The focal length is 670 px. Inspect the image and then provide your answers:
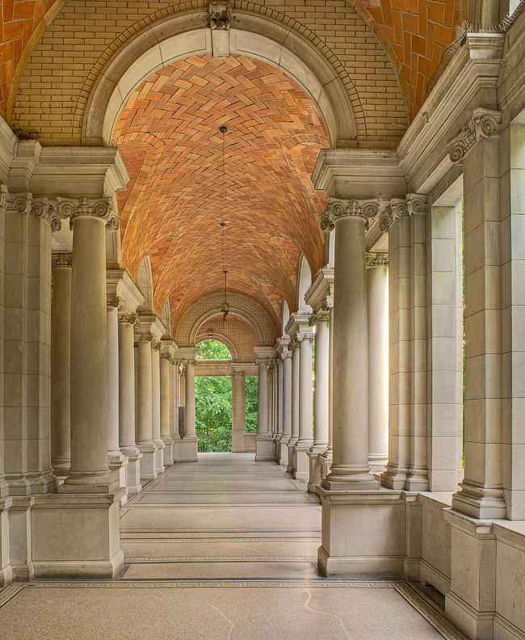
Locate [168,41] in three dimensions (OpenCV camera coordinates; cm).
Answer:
(-118, -350, 844)

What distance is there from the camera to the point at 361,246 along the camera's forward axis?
8523 mm

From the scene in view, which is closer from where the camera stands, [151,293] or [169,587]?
[169,587]

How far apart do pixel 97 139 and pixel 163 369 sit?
17.5 meters

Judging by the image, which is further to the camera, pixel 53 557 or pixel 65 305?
pixel 65 305

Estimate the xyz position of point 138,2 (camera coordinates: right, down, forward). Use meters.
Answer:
(-1.54, -3.95, 8.34)

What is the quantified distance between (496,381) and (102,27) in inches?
247

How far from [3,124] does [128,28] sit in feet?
6.67

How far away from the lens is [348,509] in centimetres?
789

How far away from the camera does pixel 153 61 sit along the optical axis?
866cm

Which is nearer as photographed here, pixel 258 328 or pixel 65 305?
pixel 65 305

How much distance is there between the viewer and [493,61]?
6.01 meters

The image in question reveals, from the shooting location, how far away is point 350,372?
8219 millimetres

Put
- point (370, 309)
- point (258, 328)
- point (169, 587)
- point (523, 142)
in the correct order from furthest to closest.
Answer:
point (258, 328) → point (370, 309) → point (169, 587) → point (523, 142)

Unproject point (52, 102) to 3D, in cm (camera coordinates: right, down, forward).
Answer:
(-259, -268, 827)

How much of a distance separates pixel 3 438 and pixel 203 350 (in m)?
43.4

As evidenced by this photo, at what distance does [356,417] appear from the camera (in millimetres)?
8195

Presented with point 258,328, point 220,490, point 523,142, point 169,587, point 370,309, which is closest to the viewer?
point 523,142

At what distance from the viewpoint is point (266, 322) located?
31297 millimetres

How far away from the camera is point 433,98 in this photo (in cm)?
701

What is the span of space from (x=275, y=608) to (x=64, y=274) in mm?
7182

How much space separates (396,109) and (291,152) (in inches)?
203

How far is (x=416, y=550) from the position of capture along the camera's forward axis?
7.73 m
